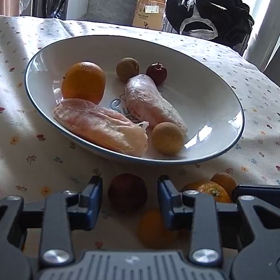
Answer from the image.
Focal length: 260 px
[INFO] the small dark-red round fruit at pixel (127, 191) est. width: 3 cm
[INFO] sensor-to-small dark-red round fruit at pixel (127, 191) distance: 16 cm
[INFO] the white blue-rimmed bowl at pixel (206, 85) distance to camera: 28 cm
